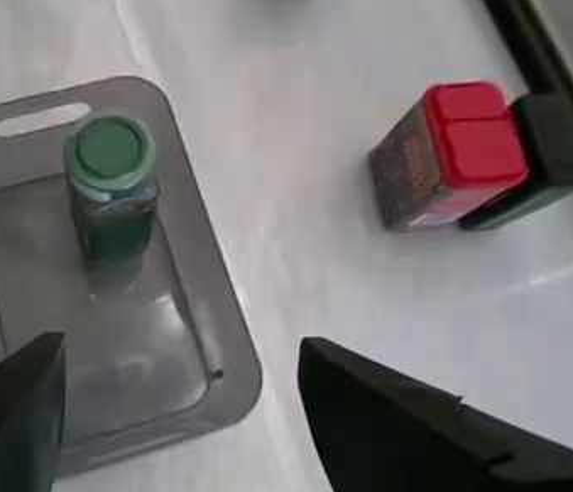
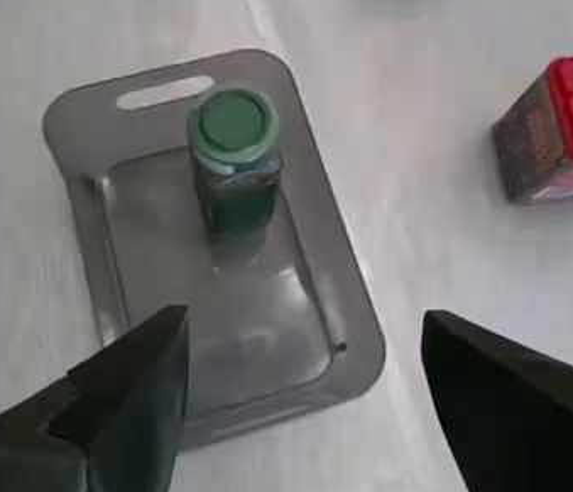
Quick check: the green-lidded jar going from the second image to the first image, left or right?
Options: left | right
left
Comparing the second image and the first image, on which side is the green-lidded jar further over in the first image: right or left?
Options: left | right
left
